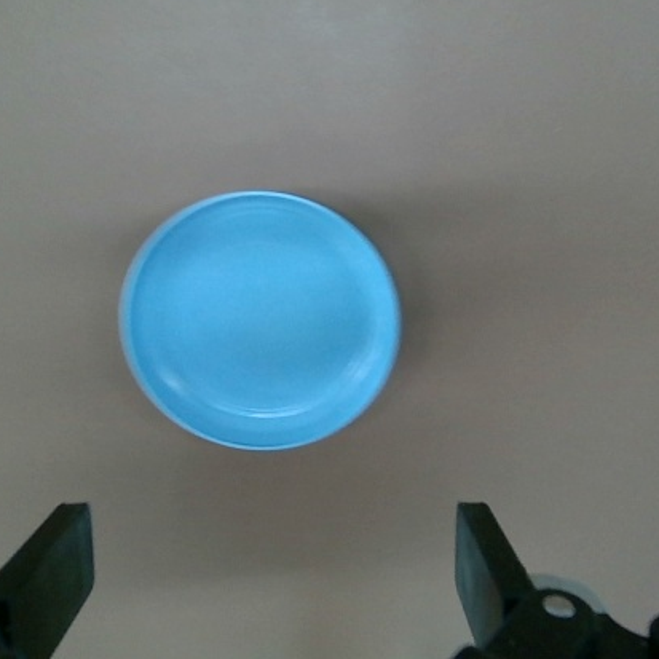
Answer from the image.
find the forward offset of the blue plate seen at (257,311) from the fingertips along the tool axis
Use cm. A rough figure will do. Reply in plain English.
The blue plate is 30 cm ahead.
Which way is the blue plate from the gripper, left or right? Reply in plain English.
I'm going with left.
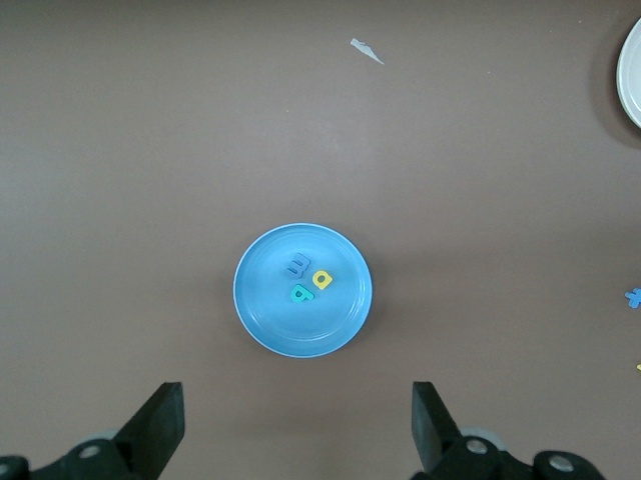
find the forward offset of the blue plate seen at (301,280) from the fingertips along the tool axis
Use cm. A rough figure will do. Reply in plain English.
The blue plate is 40 cm ahead.
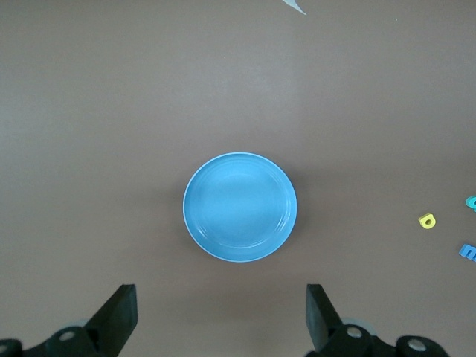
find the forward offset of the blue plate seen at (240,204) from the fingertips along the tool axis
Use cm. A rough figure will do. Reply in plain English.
The blue plate is 35 cm ahead.
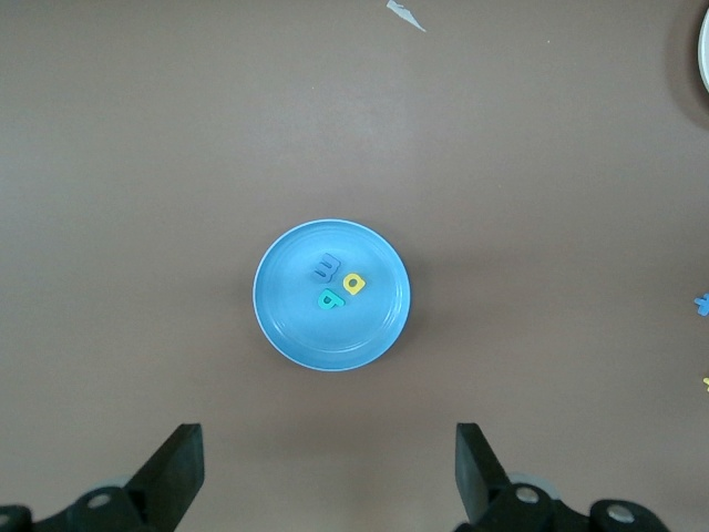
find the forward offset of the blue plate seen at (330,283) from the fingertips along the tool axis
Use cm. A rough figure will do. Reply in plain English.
The blue plate is 39 cm ahead.
